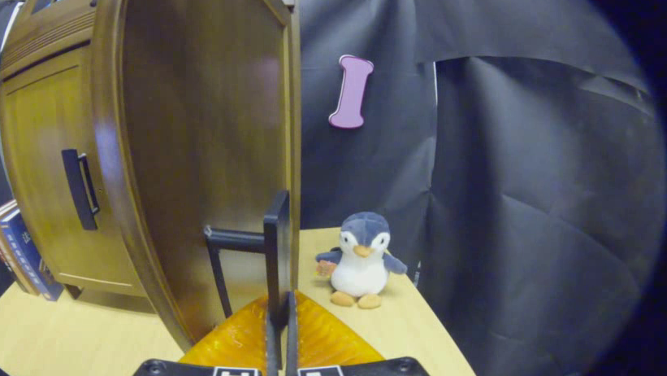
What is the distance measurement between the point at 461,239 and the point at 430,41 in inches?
21.06

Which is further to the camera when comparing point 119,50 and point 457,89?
point 457,89

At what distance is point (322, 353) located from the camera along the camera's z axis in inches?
2.96

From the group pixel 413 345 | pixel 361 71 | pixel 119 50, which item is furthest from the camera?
pixel 361 71

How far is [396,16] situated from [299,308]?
655 mm

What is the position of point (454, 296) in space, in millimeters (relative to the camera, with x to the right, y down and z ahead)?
(327, 304, 566)

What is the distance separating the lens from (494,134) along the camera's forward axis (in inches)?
18.51

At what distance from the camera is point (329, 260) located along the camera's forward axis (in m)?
0.285

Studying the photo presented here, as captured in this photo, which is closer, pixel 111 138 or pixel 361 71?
pixel 111 138

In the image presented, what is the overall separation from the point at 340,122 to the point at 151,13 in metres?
0.477

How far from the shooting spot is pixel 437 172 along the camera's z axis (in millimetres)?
618

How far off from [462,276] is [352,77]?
0.569m

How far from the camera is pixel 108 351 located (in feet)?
0.460

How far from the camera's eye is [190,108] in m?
0.090

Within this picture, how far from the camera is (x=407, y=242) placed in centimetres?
71.4

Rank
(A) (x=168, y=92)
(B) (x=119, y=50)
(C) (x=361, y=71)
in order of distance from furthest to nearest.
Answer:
(C) (x=361, y=71) > (A) (x=168, y=92) > (B) (x=119, y=50)

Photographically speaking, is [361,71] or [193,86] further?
[361,71]

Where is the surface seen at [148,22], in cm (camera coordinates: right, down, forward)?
(-6.3, -7.2, 5.9)

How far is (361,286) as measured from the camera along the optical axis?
268 mm

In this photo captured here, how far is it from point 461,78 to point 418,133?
0.627ft

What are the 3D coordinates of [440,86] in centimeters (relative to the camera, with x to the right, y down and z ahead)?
(27.6, -27.6, 56.0)

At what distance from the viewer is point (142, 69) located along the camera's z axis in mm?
63
